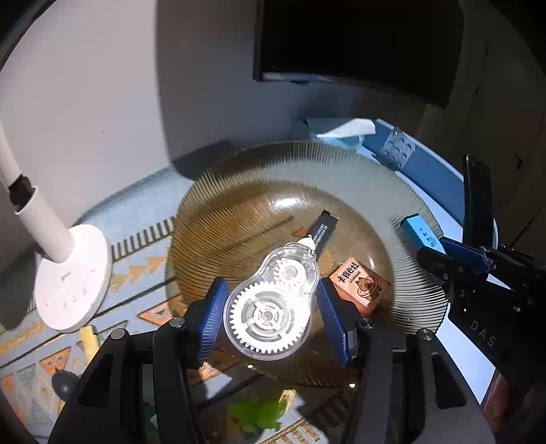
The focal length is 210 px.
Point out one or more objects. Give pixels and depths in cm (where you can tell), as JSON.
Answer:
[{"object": "lighter", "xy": [421, 236], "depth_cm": 14.1}, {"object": "ribbed amber glass plate", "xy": [239, 177]}, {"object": "cartoon animal", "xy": [359, 285], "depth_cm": 18.4}, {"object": "clear correction-tape dispenser", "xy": [269, 307]}]

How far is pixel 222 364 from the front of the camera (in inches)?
6.05

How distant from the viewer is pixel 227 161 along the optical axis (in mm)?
219

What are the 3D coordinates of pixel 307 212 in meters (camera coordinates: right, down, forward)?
(0.049, -0.021, 0.274)

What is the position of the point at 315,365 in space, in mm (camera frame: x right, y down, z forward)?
(31, 94, 119)

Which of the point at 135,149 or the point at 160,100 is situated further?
the point at 135,149

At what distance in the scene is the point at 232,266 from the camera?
211 millimetres

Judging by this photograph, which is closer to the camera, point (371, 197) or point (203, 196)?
point (203, 196)

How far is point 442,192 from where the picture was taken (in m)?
0.317

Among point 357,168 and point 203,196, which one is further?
point 357,168

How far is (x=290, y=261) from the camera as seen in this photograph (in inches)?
4.84

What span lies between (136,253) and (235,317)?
0.184 metres

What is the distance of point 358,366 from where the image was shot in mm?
62

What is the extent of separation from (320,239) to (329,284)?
129mm

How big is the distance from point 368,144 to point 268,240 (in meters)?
0.363

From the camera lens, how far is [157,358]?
0.174ft

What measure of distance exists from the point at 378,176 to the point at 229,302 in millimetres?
240

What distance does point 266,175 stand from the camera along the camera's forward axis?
0.859 ft
